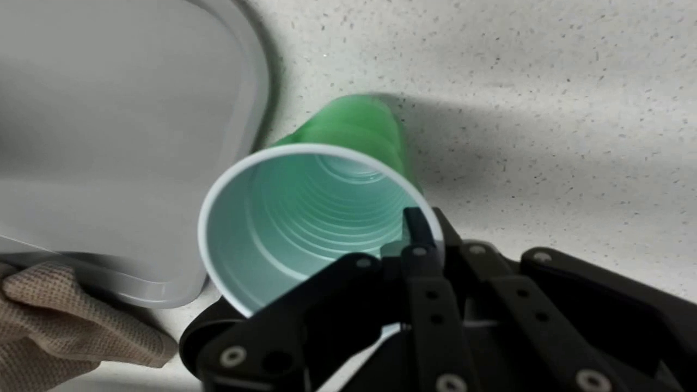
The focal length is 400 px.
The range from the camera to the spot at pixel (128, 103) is 26.7 cm.
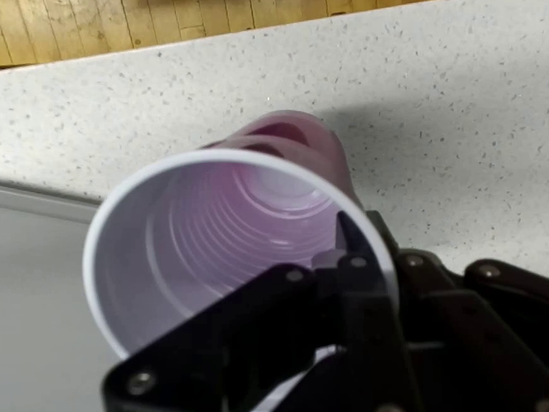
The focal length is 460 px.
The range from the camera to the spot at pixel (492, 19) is 27.0 cm.
